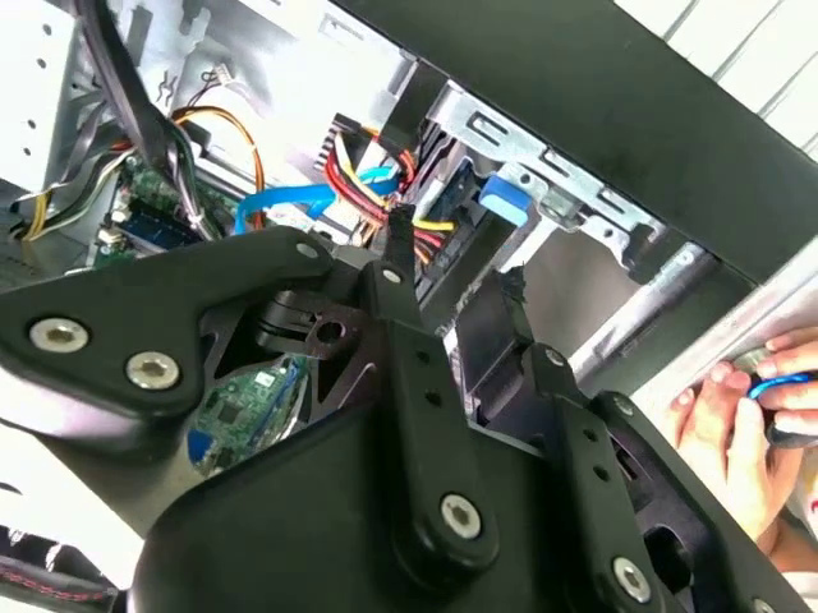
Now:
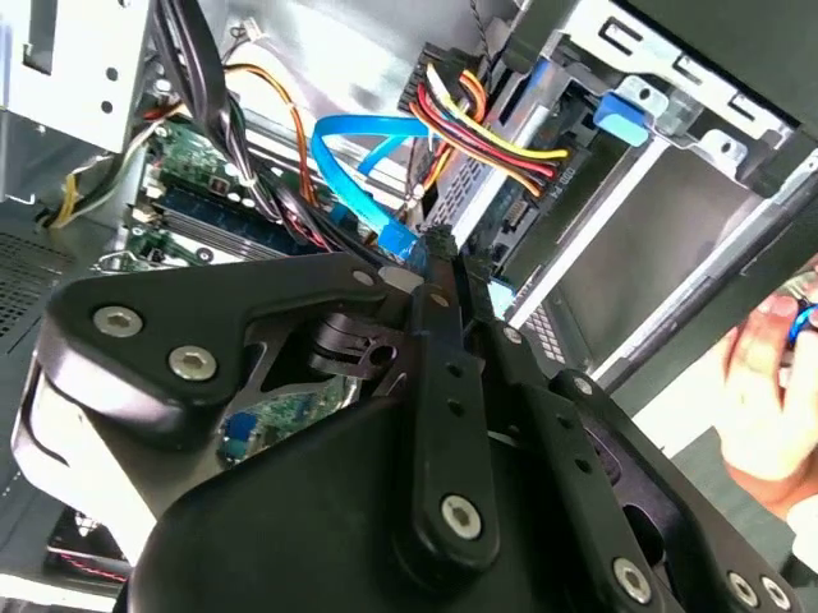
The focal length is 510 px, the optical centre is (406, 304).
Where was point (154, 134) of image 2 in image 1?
[124, 163]
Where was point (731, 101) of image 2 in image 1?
[600, 194]
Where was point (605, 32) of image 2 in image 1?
[472, 124]
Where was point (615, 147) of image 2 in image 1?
[502, 224]
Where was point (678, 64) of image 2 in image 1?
[544, 157]
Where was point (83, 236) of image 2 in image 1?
[55, 250]
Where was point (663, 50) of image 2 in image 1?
[529, 144]
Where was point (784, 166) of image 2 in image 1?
[658, 257]
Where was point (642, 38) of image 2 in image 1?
[507, 132]
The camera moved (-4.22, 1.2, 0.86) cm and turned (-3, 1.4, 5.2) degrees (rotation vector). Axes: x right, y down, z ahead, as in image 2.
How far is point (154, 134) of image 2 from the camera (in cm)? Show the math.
In image 1: (124, 163)
Lens distortion: small
Corrected for the turn = (124, 163) rotated by (3, -1.4, -5.2) degrees = (90, 159)
Disparity in x = 90 − 154 = -64 px
Pixels from centre = 90 − 406 = -316 px
Depth = (focal length × move right − pixels from centre × move ahead) / disparity = (510 × (-4.22) − (-316) × 0.86) / (-64) = (-2152.2 − (-271.76)) / (-64) = -1880.44 / (-64) = 29.4 cm
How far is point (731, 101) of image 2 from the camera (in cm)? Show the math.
In image 1: (600, 194)
Lens distortion: small
Corrected for the turn = (600, 194) rotated by (3, -1.4, -5.2) degrees = (576, 150)
Disparity in x = 576 − 731 = -155 px
Pixels from centre = 576 − 406 = 170 px
Depth = (focal length × move right − pixels from centre × move ahead) / disparity = (510 × (-4.22) − 170 × 0.86) / (-155) = (-2152.2 − 146.2) / (-155) = -2298.4 / (-155) = 14.8 cm
